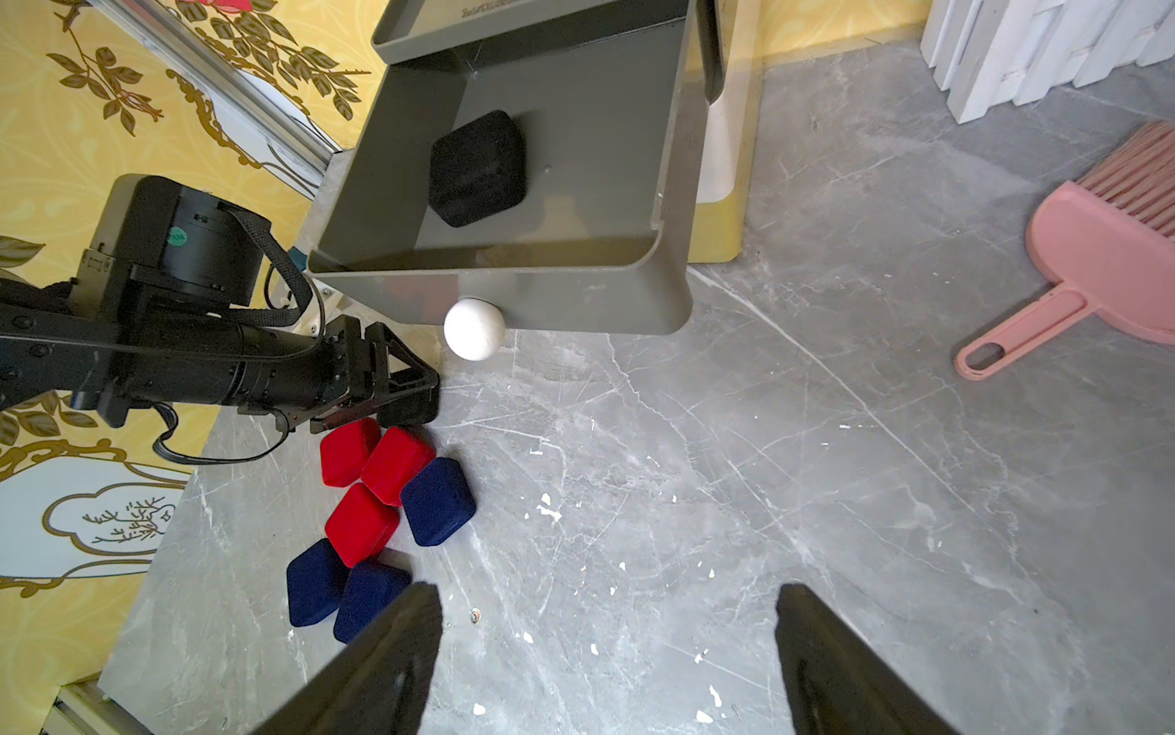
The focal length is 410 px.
(1) What depth does the camera see the white knob at? (Unit: inches) Number only.
Solution: 7.7
(2) How wide is the white knob where the fingers would close on it? (Unit: inches) Number only.
Solution: 1.1
